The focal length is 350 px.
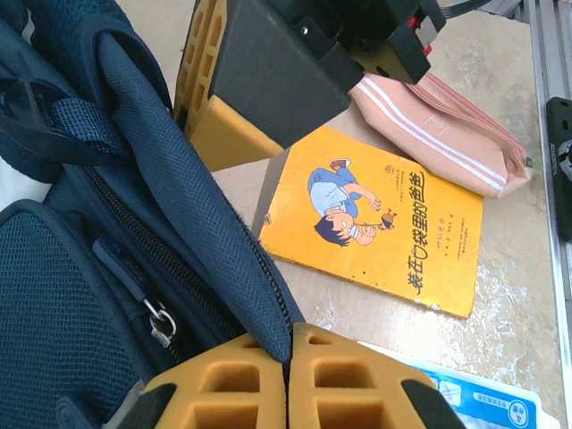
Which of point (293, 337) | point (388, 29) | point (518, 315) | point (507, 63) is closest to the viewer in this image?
point (293, 337)

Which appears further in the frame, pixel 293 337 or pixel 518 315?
pixel 518 315

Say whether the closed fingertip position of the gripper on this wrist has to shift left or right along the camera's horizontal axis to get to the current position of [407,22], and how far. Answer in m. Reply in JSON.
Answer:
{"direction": "right", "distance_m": 0.039}

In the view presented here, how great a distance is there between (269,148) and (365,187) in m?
0.24

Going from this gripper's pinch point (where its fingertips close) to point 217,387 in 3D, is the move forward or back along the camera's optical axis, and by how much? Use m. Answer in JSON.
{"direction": "back", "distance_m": 0.022}

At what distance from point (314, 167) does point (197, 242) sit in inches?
11.06

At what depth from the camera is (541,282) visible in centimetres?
35.4

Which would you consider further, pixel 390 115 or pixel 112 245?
pixel 390 115

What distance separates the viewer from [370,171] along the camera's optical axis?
363mm

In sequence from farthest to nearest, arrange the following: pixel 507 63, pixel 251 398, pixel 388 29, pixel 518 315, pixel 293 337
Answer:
pixel 507 63, pixel 518 315, pixel 388 29, pixel 293 337, pixel 251 398

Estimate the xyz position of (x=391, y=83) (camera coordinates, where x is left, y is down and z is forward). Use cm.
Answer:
(-12.8, -15.1, 40.8)

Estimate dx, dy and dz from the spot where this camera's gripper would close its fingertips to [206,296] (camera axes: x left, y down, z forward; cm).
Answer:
(2.2, -1.1, 0.4)

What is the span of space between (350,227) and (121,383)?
0.849ft

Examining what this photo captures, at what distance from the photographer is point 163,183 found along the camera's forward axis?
0.09m

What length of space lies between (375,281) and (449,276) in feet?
0.24

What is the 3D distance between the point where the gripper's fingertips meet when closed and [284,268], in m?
0.24

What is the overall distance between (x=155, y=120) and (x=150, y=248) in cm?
3.9

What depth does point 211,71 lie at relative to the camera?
12.1cm

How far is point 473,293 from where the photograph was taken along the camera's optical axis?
330mm

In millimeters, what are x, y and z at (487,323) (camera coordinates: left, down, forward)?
(-197, 107, 331)

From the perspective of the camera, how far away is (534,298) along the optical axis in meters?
0.35

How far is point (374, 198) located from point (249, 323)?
11.73 inches

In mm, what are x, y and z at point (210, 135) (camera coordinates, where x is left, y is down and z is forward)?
(27, -28, 129)

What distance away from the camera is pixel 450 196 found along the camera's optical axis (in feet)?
1.20

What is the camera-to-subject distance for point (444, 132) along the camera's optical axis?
398 millimetres

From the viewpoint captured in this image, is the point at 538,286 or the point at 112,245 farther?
the point at 538,286

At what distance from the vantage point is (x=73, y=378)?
0.388 feet
